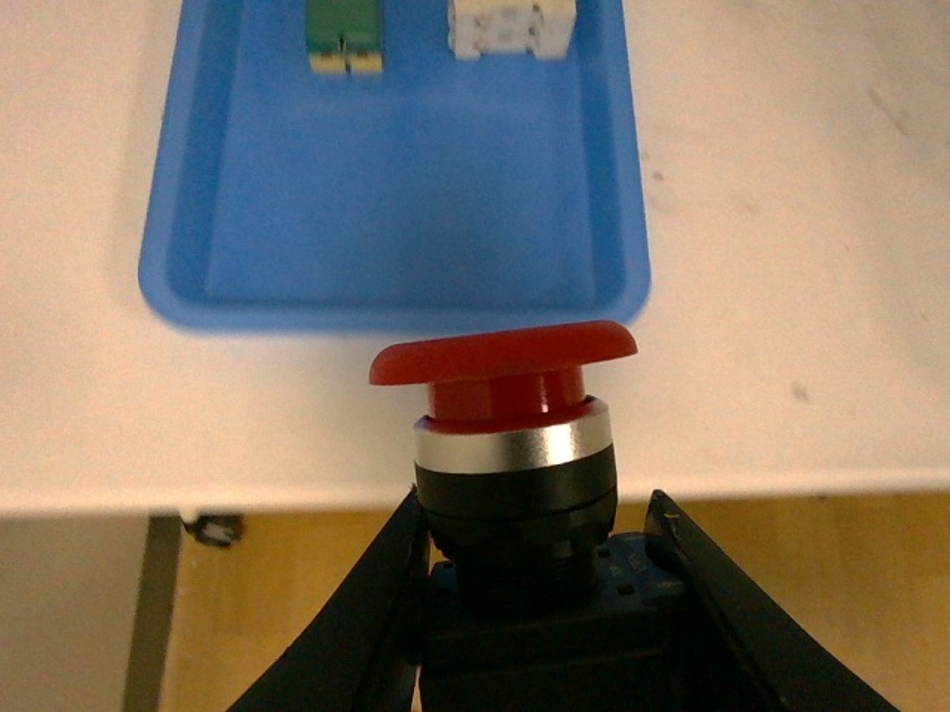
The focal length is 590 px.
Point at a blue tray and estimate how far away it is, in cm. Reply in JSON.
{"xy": [440, 193], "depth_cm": 35.1}
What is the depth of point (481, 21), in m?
0.356
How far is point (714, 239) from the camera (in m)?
0.358
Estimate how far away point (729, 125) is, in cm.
38.3
